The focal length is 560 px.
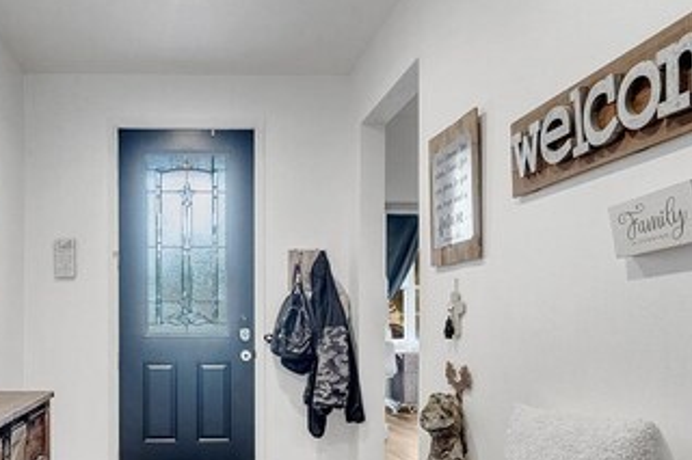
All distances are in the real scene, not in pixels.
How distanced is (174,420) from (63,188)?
164cm

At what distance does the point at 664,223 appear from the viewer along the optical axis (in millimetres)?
1394

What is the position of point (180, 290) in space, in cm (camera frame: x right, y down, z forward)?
(-106, 38, 345)

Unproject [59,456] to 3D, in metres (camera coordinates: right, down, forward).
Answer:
(-1.78, 1.41, 3.07)

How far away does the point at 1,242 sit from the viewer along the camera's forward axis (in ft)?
9.14

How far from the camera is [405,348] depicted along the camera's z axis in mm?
7094

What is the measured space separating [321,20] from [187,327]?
1.90 metres

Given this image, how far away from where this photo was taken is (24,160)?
328 cm

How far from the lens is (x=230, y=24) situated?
308 cm

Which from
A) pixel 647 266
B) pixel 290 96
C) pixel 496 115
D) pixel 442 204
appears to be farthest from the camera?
pixel 290 96

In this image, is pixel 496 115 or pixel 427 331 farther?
pixel 427 331

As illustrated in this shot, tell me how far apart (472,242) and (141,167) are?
2205 mm

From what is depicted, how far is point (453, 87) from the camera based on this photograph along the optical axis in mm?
2511

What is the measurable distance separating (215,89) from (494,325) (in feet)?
7.90

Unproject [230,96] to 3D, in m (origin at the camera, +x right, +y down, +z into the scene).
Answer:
(-0.77, -0.84, 3.68)

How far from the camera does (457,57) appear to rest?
248cm

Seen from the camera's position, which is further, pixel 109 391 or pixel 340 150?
pixel 340 150

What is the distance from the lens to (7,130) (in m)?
2.99

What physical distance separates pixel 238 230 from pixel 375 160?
0.93m

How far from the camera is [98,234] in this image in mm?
3338

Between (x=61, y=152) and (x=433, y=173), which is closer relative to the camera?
(x=433, y=173)

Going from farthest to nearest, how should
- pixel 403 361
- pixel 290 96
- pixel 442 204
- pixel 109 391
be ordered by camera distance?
pixel 403 361
pixel 290 96
pixel 109 391
pixel 442 204

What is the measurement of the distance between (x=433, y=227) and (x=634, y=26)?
118cm
